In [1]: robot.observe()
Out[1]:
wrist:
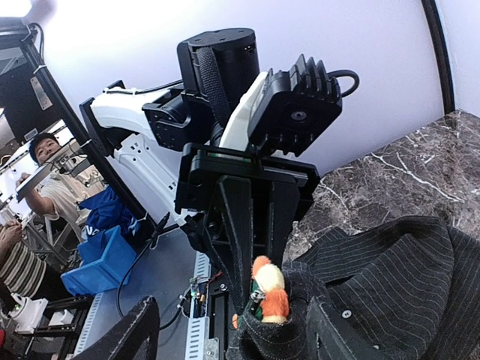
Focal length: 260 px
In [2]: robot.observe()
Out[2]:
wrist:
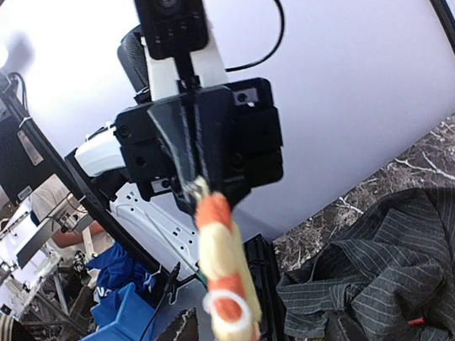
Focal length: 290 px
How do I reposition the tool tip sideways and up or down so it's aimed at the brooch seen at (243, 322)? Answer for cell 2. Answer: Roughly 0.005 m to the left and 0.025 m up.
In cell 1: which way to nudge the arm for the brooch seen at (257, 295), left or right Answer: The brooch seen at (257, 295)? right.
